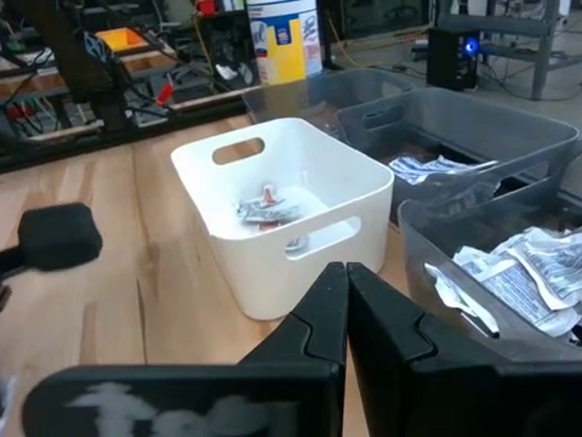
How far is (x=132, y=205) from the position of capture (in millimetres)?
477

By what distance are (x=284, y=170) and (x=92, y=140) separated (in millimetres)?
399

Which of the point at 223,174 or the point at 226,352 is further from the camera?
the point at 223,174

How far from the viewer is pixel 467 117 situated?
0.405 metres

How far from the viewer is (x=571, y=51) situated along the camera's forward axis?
339.2 cm

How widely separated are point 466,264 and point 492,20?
3.779 metres

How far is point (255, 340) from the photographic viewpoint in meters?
0.272

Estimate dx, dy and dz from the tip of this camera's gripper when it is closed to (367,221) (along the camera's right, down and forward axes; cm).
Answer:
(3.6, -1.6, 16.4)

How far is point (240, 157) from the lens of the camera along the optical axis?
42.8cm

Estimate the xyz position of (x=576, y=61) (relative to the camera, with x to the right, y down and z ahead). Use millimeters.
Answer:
(2467, -1357, 3207)

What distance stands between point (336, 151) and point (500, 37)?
3.970 metres

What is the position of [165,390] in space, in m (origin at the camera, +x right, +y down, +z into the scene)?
(-0.011, 0.015, 0.035)

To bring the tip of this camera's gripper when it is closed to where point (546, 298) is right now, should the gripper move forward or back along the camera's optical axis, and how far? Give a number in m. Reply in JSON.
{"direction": "forward", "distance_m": 0.089}

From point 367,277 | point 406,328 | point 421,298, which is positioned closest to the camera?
point 406,328

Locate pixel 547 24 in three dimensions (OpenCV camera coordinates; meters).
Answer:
(2.015, -1.520, 2.930)

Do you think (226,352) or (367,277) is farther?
(226,352)

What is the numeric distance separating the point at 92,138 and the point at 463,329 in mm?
646

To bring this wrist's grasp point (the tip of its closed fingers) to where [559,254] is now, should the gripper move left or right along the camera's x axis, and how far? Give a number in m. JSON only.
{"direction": "right", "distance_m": 0.136}

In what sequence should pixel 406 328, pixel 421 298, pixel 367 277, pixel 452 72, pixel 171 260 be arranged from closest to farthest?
pixel 406 328 → pixel 367 277 → pixel 421 298 → pixel 171 260 → pixel 452 72

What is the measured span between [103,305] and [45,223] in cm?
11.2

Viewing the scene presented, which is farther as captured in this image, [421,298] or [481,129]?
[481,129]

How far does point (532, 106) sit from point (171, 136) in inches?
130.14

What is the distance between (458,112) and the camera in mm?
414

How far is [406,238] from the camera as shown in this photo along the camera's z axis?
0.232 metres

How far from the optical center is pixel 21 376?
0.914ft

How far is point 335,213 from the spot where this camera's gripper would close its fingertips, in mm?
145

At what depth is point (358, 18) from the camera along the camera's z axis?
4.902 m
